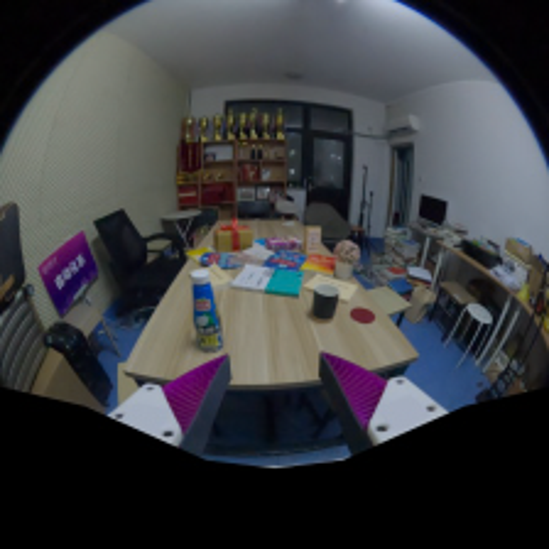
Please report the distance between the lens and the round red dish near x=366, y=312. 71.5 cm.
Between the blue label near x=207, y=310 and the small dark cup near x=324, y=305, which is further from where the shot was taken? The small dark cup.
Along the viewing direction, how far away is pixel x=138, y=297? 155.0 cm.
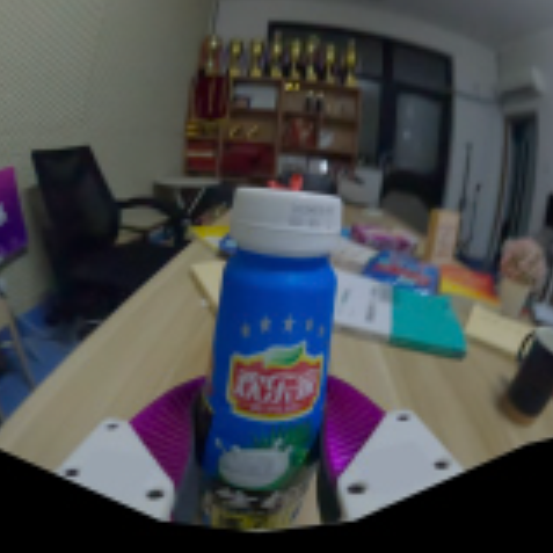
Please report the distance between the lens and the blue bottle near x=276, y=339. 8.3 cm.
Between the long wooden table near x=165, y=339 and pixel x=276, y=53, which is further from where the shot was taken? Pixel x=276, y=53.
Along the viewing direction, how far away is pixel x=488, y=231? 337.4 cm.
